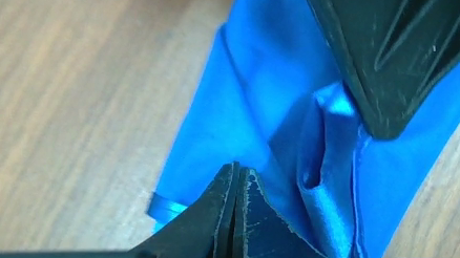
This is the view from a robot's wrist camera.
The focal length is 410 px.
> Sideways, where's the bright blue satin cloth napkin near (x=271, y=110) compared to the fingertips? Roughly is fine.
Looks like 1 centimeter to the right.
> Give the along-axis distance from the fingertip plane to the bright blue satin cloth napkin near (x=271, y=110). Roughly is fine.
3 centimeters in the pointing direction.
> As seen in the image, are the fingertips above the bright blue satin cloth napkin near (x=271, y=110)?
No.
